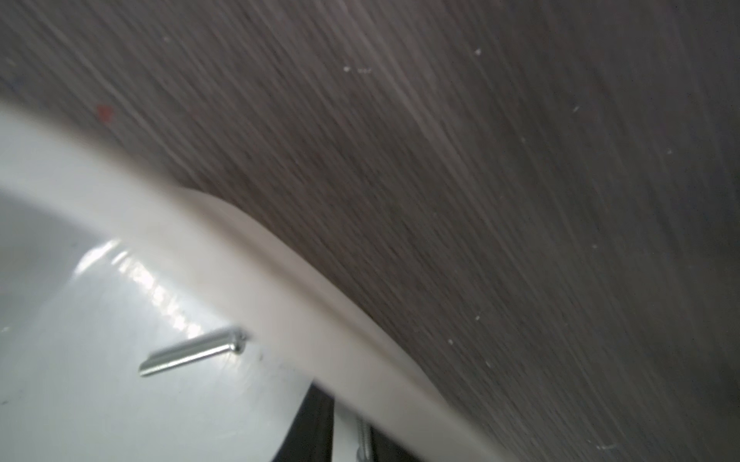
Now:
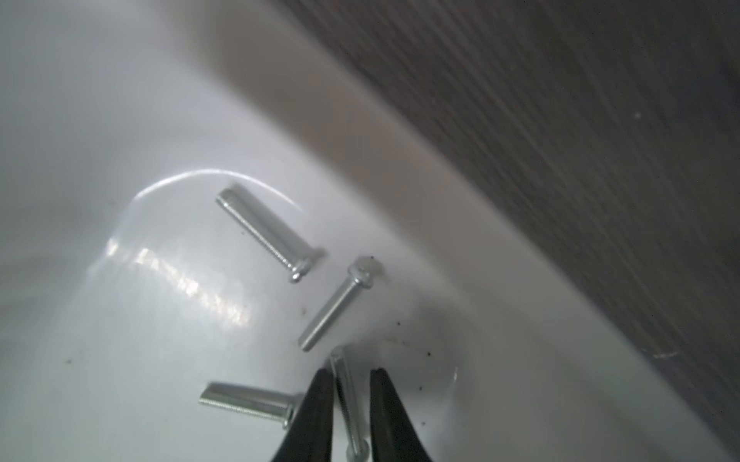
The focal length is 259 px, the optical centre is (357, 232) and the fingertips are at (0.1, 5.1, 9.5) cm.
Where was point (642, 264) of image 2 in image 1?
[591, 368]
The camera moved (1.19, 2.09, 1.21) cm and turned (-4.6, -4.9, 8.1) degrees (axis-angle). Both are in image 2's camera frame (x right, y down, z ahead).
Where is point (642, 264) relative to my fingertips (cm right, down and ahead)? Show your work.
Match in image 1: (591, 368)
Lens distortion: small, but non-square pixels can throw off triangulation
Depth by eye ≈ 10.3 cm
Right of the camera = (x - centre x) × depth / focal length = (642 - 357) × 10.3 / 259 = 11.3 cm
Down from the camera = (y - centre y) × depth / focal length = (264 - 232) × 10.3 / 259 = 1.3 cm
Offset = (right, down, depth) - fingertips = (11.3, 1.3, 10.3) - (0.1, 5.1, 9.5) = (11.2, -3.8, 0.8) cm
Is that point where the fingertips would close? no
